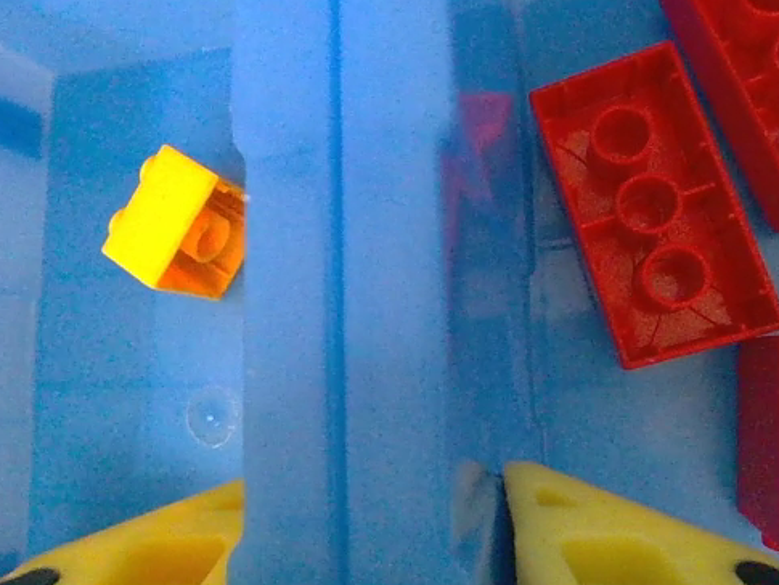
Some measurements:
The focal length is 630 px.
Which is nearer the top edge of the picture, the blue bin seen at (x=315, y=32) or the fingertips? The blue bin seen at (x=315, y=32).
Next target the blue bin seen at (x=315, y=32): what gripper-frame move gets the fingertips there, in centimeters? Left 0.8 cm, up 6.5 cm and back 0.4 cm.
